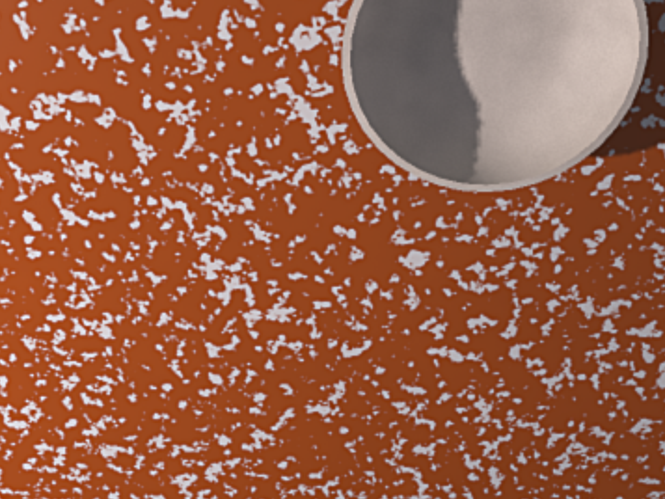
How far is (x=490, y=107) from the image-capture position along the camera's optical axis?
0.354m

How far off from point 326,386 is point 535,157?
16.0 centimetres

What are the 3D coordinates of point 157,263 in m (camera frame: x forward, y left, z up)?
(0.406, 0.076, -0.006)

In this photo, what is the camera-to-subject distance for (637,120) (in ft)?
1.180

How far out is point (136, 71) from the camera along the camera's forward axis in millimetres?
357

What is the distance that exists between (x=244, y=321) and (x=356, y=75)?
14.2cm

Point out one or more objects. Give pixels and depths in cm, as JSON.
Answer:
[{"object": "bowl", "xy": [494, 47], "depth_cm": 34.1}]

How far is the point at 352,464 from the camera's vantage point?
471mm

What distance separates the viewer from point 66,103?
0.365 m

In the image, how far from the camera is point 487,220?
0.388 meters

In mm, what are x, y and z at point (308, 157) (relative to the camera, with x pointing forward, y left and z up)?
(374, 10, 38)

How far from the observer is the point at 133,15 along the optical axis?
0.344 m

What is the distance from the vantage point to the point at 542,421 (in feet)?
1.478
